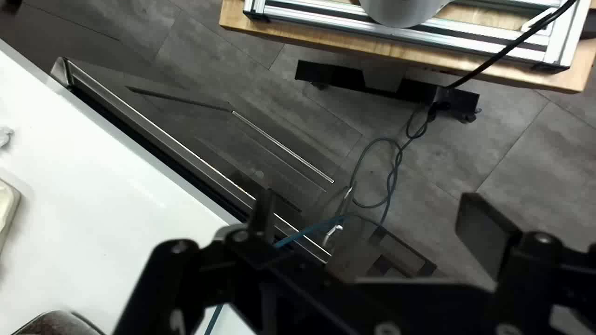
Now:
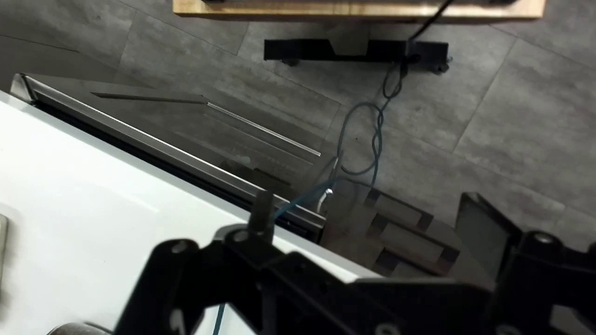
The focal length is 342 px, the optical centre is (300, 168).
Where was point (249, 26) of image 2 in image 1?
[286, 44]
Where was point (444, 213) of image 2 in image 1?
[447, 263]
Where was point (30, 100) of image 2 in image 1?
[66, 84]
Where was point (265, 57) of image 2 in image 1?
[296, 77]
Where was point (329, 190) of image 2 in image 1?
[339, 226]
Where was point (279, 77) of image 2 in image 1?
[306, 98]
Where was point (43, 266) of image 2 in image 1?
[42, 247]
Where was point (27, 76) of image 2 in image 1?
[69, 61]
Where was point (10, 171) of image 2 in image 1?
[32, 148]
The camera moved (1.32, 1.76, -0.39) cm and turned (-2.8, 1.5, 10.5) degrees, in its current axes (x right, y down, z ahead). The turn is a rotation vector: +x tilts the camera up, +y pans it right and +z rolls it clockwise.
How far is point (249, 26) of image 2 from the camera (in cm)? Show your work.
Match in image 1: (286, 44)
Lens distortion: small
With the camera's turn undone = (286, 44) rotated by (2.8, -1.5, -10.5) degrees = (252, 30)
Disparity in y = 30 - 26 = 4 px, too small to triangulate
Depth ≈ 137.1 cm
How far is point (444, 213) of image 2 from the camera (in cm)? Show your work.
Match in image 1: (447, 263)
Lens distortion: small
With the camera's turn undone = (447, 263) rotated by (2.8, -1.5, -10.5) degrees = (448, 218)
Disparity in y = 218 - 213 = 5 px, too small to triangulate
Depth ≈ 140.0 cm
